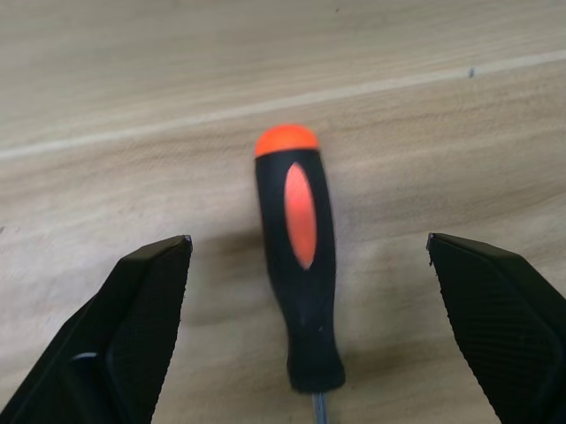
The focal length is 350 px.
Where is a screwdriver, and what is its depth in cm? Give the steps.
Pixel: (297, 225)
Edges: (269, 278), (335, 270)
Span in the image = sqrt((335 - 269)^2 + (278 - 270)^2) = 66 px
Physical span: about 2.3 cm
Distance = focal length * physical span / span in the image = 350 * 2.3 / 66 = 12.2 cm
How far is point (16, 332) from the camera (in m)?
0.134
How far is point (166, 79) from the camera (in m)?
0.147
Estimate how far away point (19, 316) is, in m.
0.134
